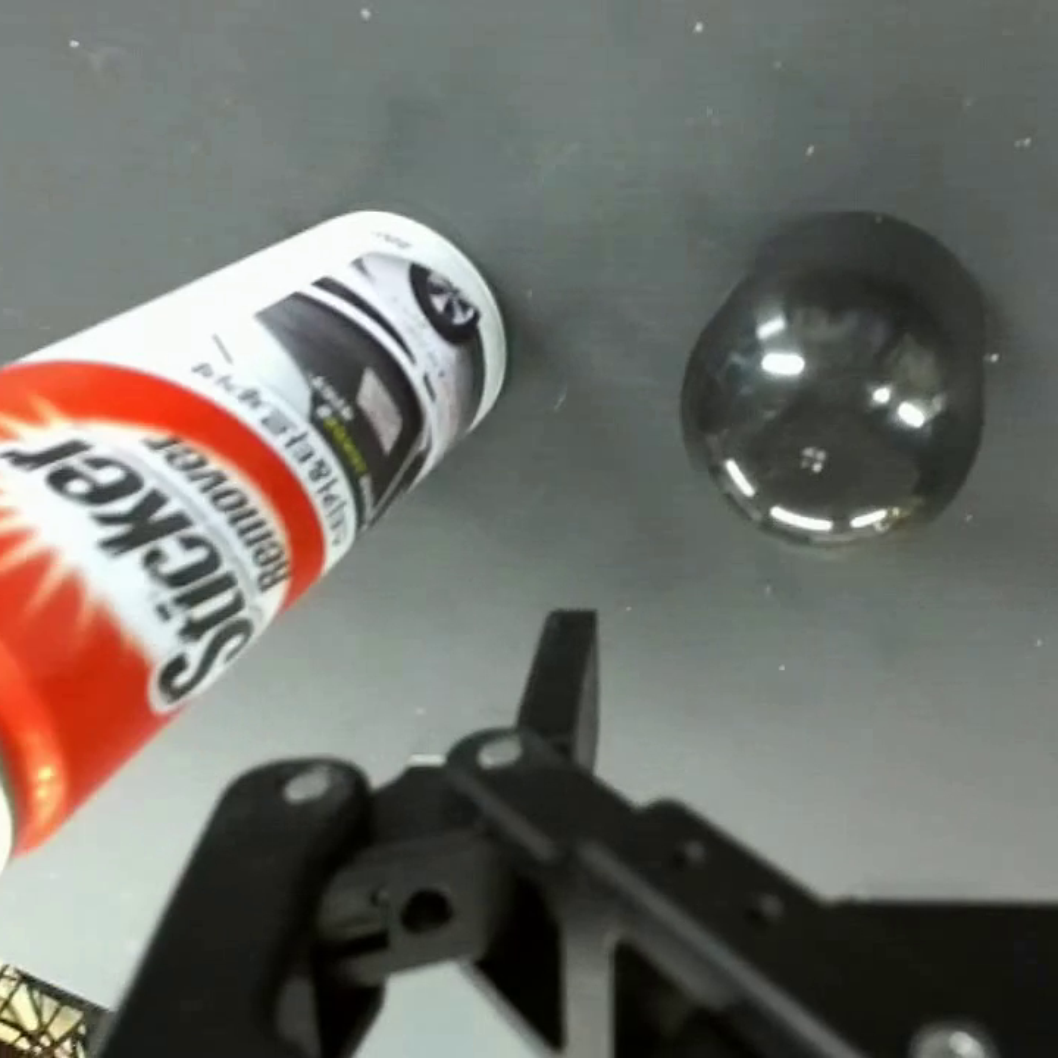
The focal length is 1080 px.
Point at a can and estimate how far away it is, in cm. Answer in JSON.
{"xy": [28, 556], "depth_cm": 12.4}
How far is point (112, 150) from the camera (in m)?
0.237
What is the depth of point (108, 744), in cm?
13.2
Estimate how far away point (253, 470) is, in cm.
15.6
